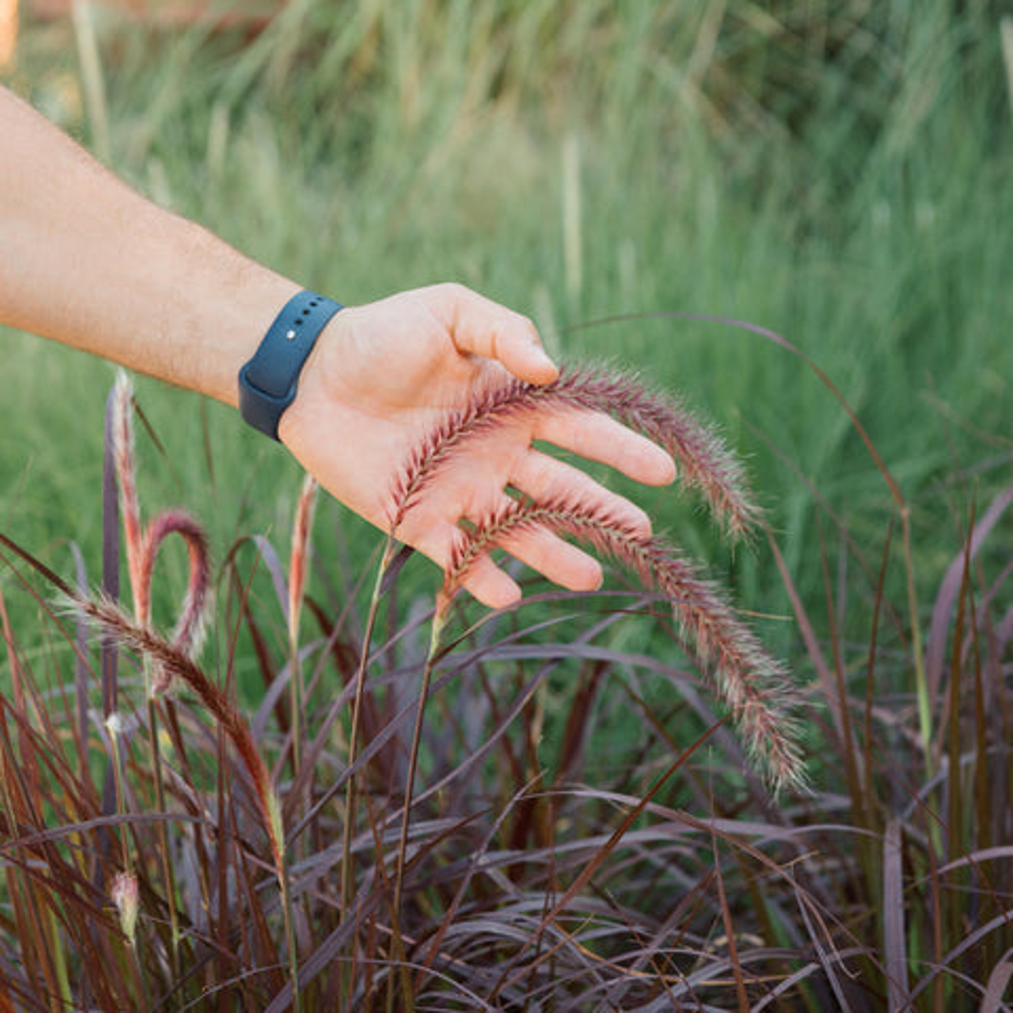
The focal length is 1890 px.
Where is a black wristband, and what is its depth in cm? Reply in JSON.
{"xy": [281, 359], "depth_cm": 86.3}
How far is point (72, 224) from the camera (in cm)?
88.4
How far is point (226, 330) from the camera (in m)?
0.887
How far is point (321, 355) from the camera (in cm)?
86.4
